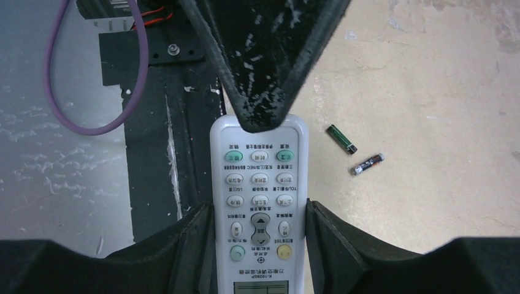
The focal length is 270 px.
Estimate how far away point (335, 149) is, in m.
0.320
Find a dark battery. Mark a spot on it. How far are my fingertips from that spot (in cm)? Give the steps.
Where the fingertips would meet: at (261, 197), depth ≈ 14.8 cm
Dark battery: at (367, 164), depth ≈ 31.1 cm
Ahead = object depth - fingertip depth = 31.1 - 14.8 = 16.3 cm
Right of the fingertips ≈ 12.1 cm
Down from the fingertips ≈ -1.0 cm
Total distance = √(ahead² + right² + down²) = √(16.3² + 12.1² + (-1.0)²) = 20.3 cm
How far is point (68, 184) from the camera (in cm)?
27.1
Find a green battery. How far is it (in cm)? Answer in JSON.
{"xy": [341, 139], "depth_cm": 31.5}
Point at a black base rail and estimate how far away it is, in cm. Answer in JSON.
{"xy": [156, 153], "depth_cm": 28.8}
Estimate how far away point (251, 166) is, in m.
0.131
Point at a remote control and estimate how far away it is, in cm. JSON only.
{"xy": [260, 165], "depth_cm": 13.1}
